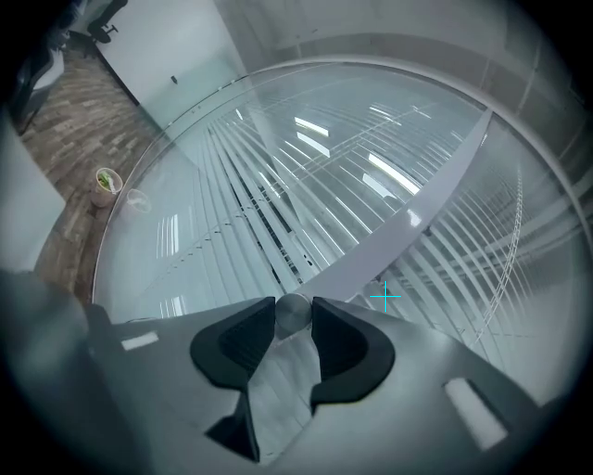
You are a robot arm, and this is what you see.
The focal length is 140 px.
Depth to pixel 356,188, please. 7.0 inches
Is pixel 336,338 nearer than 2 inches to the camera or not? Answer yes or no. no
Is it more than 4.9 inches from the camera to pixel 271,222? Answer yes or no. yes
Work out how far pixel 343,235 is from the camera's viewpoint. 6.2 inches
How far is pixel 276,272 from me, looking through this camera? 6.3 inches
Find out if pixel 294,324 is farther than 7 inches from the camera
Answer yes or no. no
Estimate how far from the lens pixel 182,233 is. 9.3 inches
